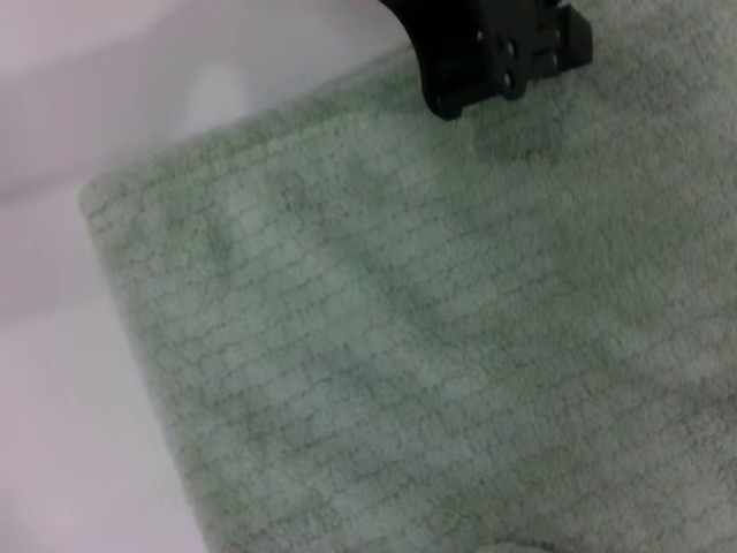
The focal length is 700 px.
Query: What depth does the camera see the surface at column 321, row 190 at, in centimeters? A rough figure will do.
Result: about 26 centimeters
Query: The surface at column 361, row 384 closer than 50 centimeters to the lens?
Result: yes
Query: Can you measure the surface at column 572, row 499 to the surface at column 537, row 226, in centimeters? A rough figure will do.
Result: about 9 centimeters
